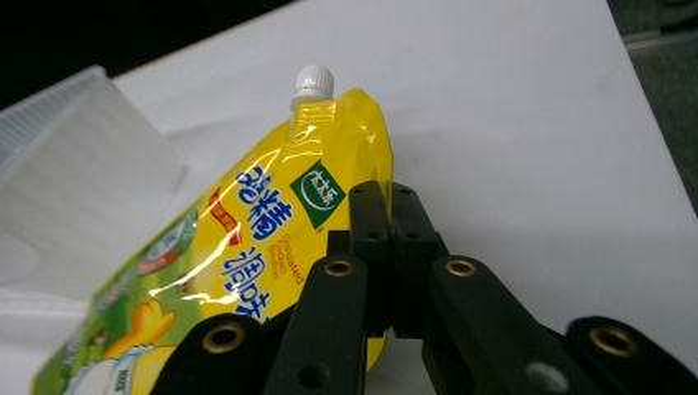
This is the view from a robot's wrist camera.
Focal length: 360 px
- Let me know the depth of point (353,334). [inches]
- Looks like 2.2 in.
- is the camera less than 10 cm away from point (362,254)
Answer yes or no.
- yes
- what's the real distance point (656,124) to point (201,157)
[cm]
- They're about 29.3 cm apart.
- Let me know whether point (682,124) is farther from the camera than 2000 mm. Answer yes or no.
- no
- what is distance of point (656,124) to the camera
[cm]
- About 14.8 cm from the camera.
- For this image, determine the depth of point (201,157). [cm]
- Estimated at 29.9 cm.
